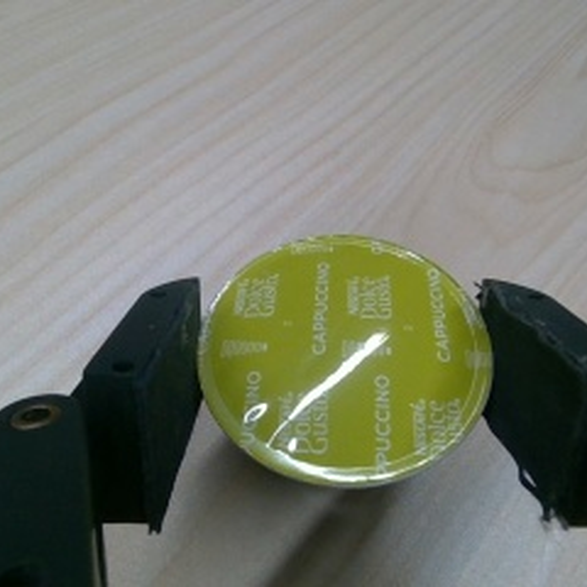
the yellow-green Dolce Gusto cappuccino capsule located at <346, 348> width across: 4.5 cm
